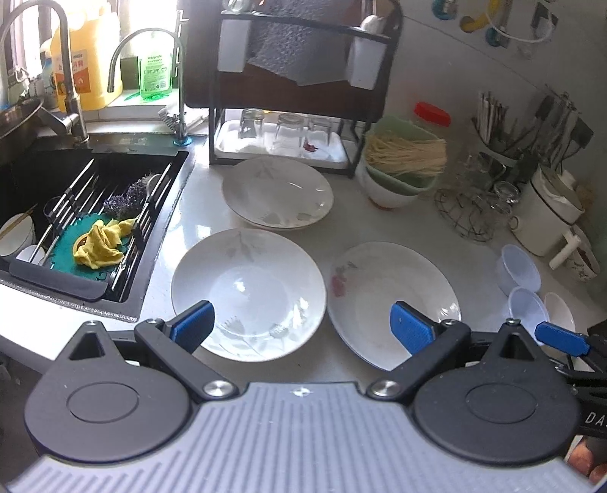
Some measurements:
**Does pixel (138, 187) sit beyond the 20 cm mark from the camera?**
Yes.

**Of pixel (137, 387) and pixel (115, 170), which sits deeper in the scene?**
Pixel (115, 170).

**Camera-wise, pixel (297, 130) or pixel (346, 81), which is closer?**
Pixel (346, 81).

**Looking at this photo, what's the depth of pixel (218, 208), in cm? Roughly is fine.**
Roughly 45 cm.

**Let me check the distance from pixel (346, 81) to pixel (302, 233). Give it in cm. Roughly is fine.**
Roughly 28 cm.

